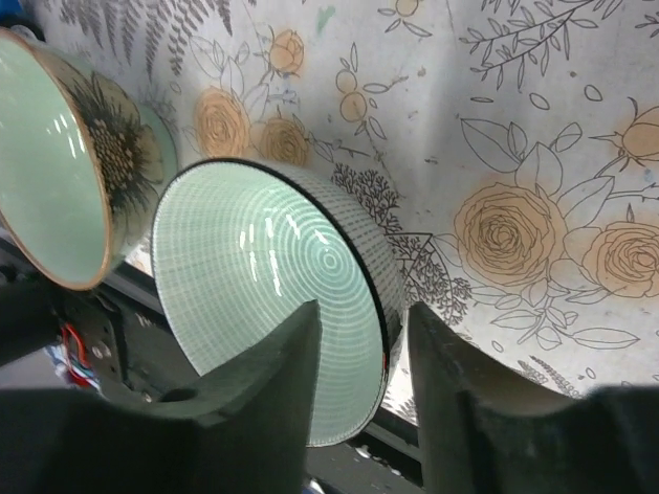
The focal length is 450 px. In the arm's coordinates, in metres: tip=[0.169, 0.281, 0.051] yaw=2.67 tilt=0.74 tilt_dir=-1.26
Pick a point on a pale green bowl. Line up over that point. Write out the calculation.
Pale green bowl: pixel (270, 243)
Going straight down, the gripper lands at: (427, 264)
Offset right in the image ≈ -0.063 m
Offset up in the image ≈ 0.005 m
Image right, in the arm's axes = (cos(yaw), sin(yaw)) = (cos(2.67), sin(2.67)) = (-0.891, 0.454)
Image up, in the arm's axes = (-sin(yaw), cos(yaw)) = (-0.454, -0.891)
Move = offset right × image right + offset up × image up = -0.063 × (-0.891, 0.454) + 0.005 × (-0.454, -0.891) = (0.054, -0.033) m
Target = tip + move = (0.169, 0.281) + (0.054, -0.033) = (0.223, 0.248) m
Distance to move = √(0.054² + (-0.033)²) = 0.063 m
Already lined up (within 0.02 m)? 0.063 ≥ 0.02, so no
